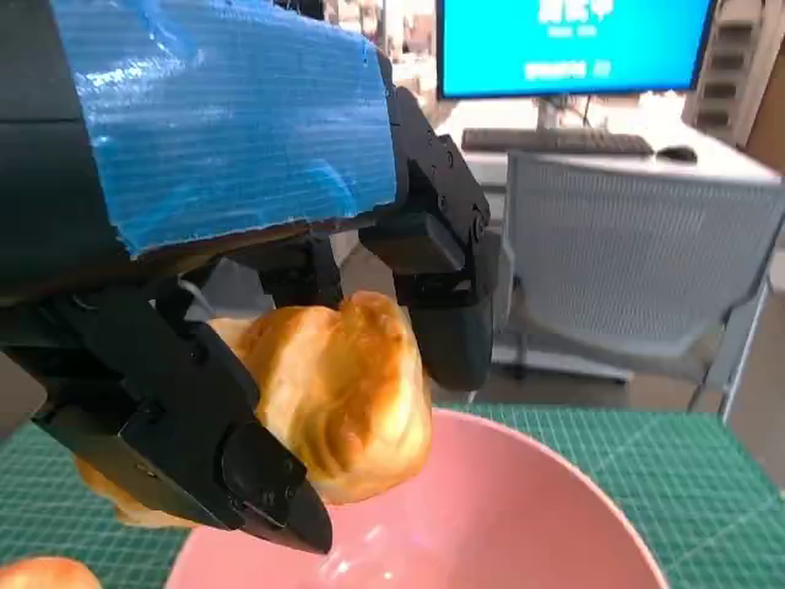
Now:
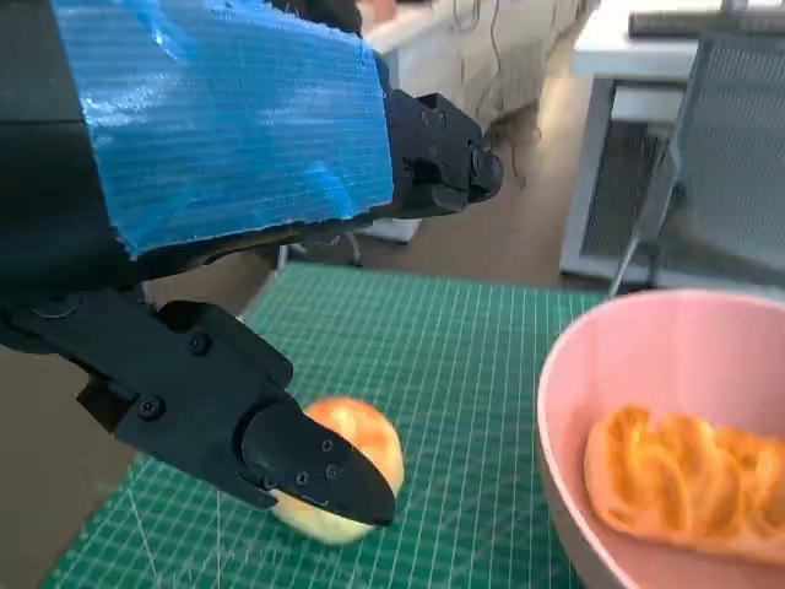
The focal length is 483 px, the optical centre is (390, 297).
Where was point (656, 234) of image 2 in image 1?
[507, 320]
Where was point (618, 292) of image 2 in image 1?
[494, 373]
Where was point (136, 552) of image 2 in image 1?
out of view
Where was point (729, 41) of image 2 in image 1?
[530, 157]
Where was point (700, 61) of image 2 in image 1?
[513, 173]
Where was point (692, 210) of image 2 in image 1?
[531, 298]
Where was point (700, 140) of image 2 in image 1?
[526, 237]
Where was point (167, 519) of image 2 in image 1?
out of view
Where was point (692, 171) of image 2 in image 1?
[524, 264]
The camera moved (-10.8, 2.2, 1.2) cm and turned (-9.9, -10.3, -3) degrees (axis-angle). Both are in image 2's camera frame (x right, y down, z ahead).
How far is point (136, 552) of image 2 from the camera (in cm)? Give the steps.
Match in image 1: out of view, so can't triangulate
Depth by eye ≈ 25.6 cm
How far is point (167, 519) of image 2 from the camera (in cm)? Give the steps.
Match in image 1: out of view, so can't triangulate
Depth by eye ≈ 27.1 cm
